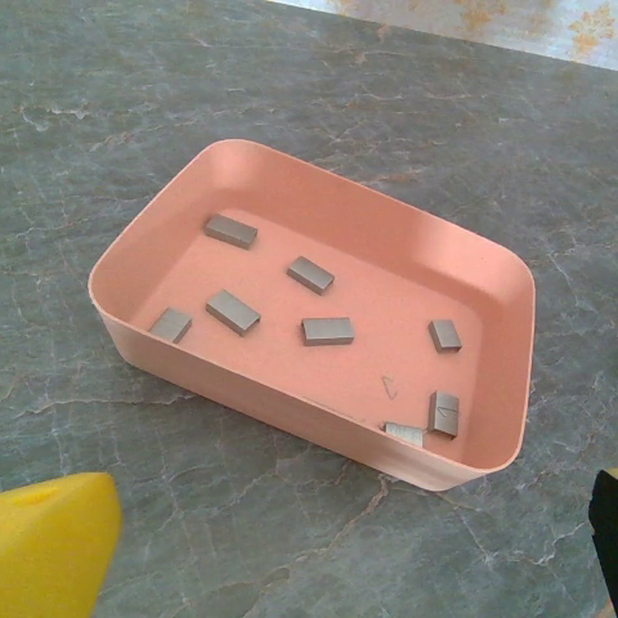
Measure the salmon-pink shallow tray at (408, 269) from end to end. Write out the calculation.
Physical size: about 18.2 cm
Edge pixels: (127, 226), (526, 393)
Size in the image = sqrt((526 - 127)^2 + (393 - 226)^2) = 433 px
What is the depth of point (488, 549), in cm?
21.2
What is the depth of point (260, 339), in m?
0.244
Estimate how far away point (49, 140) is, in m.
0.292
